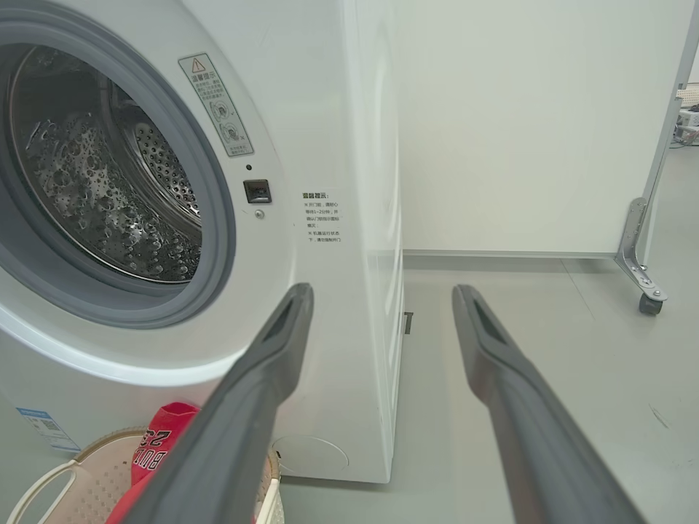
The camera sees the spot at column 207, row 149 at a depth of 0.284 m.
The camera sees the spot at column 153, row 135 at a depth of 0.624 m.
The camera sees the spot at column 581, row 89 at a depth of 0.693 m.
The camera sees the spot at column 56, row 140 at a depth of 0.516 m.
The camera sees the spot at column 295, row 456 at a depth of 0.464 m.
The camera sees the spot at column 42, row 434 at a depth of 0.544 m.
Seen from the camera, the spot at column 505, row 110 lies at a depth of 0.737 m.
